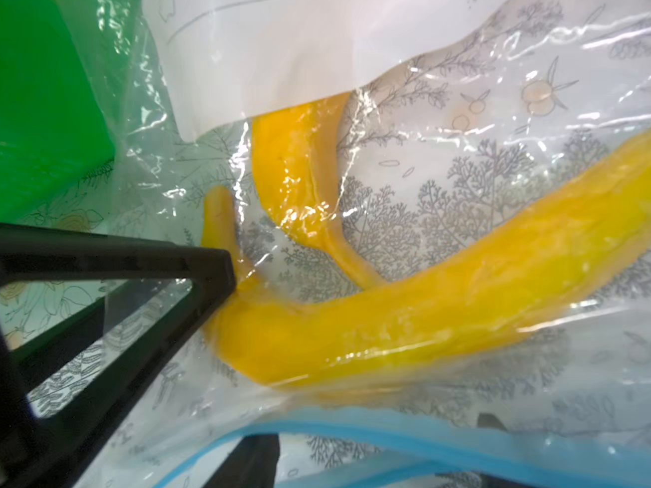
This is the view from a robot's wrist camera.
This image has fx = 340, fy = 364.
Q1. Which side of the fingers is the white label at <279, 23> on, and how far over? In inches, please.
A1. left: 1.4

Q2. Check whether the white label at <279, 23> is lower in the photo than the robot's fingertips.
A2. no

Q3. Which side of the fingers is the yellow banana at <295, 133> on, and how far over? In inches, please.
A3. left: 1.2

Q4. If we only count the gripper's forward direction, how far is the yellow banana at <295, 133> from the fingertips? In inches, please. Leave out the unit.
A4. 2.8

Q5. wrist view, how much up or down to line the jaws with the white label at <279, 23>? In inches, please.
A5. up: 4.0

